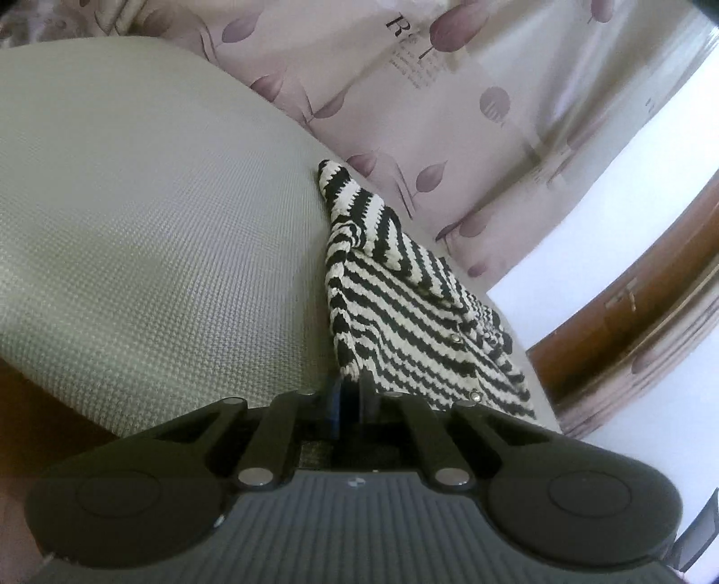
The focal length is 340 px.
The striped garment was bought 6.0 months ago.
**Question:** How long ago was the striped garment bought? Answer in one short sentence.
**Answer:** The striped garment was bought 6.0 months ago.

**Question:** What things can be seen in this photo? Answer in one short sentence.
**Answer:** There is a black and white striped garment, a padded grey-beige surface, leaf-patterned curtains, a brown wooden door or panel, a white wall and a black gripper.

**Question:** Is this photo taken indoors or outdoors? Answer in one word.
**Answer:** Indoors

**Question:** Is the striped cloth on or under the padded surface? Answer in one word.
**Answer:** On

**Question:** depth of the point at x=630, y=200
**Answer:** Approx. 71.1 cm

